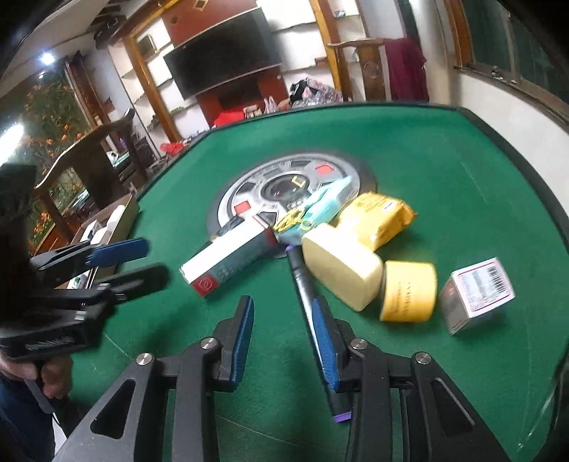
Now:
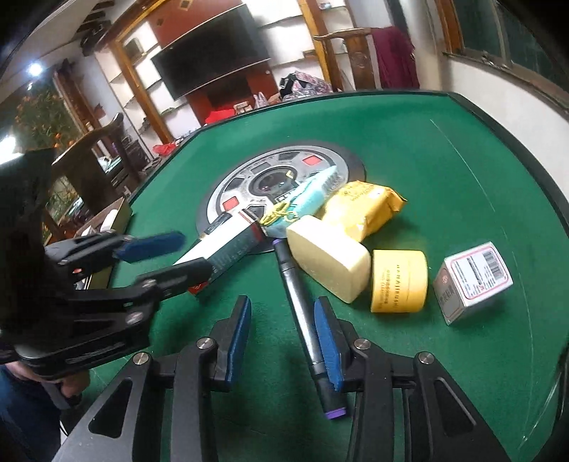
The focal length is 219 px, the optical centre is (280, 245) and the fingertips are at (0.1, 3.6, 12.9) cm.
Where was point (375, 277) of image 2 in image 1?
[386, 287]
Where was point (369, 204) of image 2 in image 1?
[382, 216]
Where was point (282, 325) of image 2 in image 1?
[293, 330]
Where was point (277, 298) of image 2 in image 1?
[288, 303]
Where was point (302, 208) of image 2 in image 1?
[317, 217]
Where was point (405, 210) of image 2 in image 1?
[415, 223]
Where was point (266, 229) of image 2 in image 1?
[280, 235]
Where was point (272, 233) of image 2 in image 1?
[285, 239]
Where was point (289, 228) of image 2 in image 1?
[305, 236]
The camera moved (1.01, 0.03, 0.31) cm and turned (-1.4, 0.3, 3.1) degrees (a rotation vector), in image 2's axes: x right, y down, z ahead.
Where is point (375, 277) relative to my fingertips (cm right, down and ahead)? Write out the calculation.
In image 1: (386, 287)
Lens distortion: too large to triangulate
Depth ≈ 11.4 cm
Right of the camera ≈ 5.3 cm
Down from the camera ≈ 1.8 cm
Offset = (right, down, depth) − fingertips = (5.3, 1.8, 11.4) − (0.1, 3.6, 12.9) = (5.2, -1.8, -1.5) cm
Would the fingertips close on that exact spot? no
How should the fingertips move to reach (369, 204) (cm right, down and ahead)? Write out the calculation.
In image 1: (382, 216)
Lens distortion: too large to triangulate
Depth ≈ 15.3 cm
Right of the camera ≈ 6.7 cm
Down from the camera ≈ -3.1 cm
Offset = (right, down, depth) − fingertips = (6.7, -3.1, 15.3) − (0.1, 3.6, 12.9) = (6.6, -6.7, 2.4) cm
Would the fingertips close on that exact spot? no
